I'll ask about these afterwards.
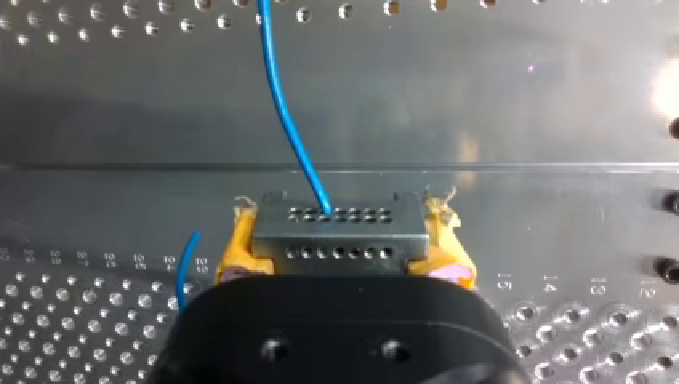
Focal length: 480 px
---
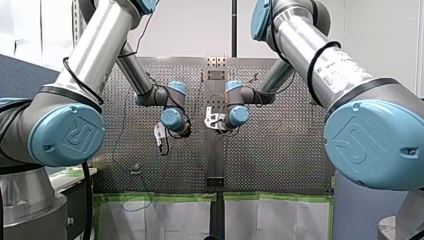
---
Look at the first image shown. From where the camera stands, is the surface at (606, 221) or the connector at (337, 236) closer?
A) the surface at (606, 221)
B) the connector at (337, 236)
B

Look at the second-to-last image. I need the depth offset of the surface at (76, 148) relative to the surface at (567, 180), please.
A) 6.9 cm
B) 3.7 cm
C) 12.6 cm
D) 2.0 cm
A

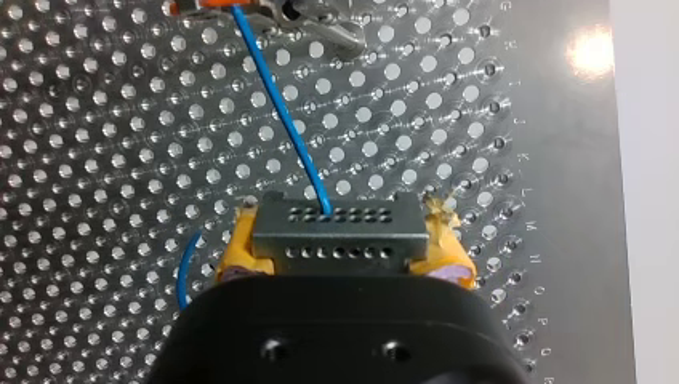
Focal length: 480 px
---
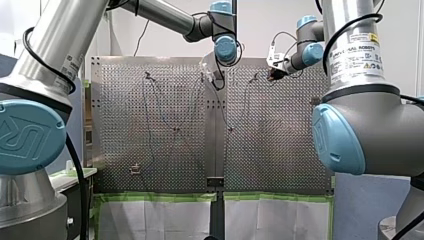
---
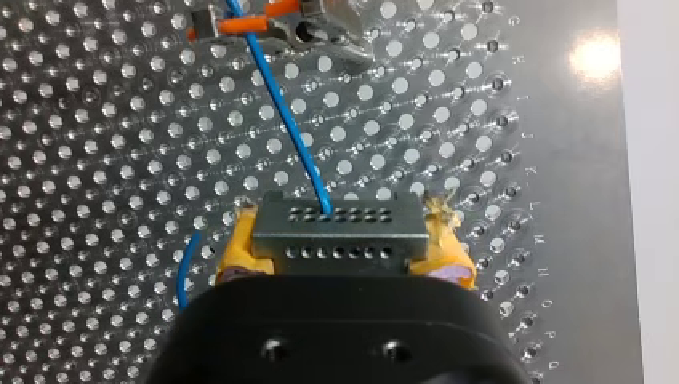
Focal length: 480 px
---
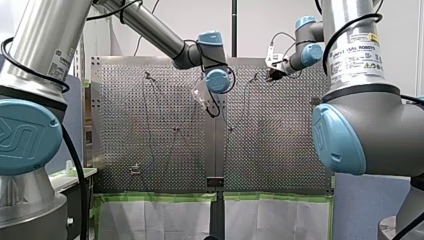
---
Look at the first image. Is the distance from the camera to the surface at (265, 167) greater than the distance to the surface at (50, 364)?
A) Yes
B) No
B

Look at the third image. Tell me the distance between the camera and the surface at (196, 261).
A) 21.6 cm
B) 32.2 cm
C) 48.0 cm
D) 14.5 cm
B

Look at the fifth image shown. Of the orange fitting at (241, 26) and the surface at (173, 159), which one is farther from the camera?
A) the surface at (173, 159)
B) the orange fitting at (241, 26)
A

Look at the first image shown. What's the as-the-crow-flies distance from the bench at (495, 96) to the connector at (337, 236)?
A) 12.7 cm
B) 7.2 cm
A

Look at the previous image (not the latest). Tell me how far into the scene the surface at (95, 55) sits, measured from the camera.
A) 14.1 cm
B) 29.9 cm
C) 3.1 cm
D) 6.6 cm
B

